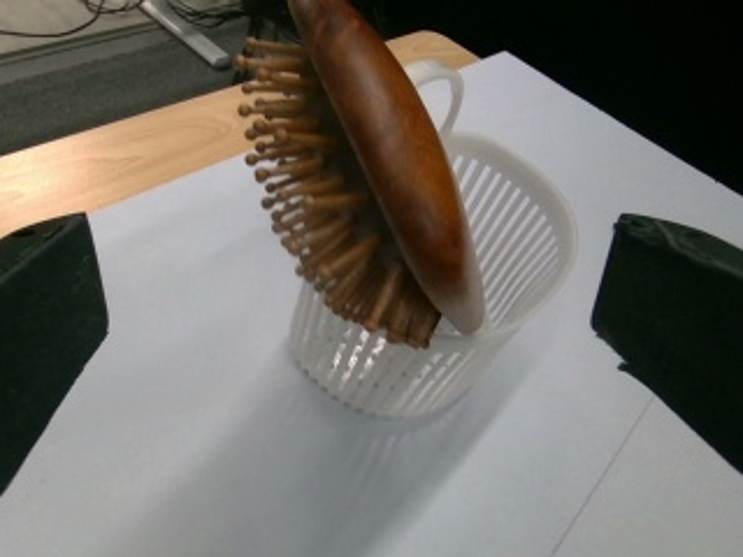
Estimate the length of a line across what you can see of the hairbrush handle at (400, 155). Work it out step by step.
True span ≈ 1.5 cm
Edges: (366, 172), (437, 138)
Apparent span = √((437 − 366)² + (172 − 138)²) = 79 px
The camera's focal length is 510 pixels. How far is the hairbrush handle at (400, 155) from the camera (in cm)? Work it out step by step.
Depth = focal length × true span ÷ apparent span = 510 × 1.5 ÷ 79 = 9.7 cm
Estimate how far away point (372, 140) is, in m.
0.091
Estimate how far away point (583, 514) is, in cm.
24.7
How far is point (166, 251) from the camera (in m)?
0.301
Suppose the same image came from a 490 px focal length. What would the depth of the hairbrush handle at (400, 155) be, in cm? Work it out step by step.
Depth = focal length × true span ÷ apparent span = 490 × 1.5 ÷ 79 = 9.3 cm
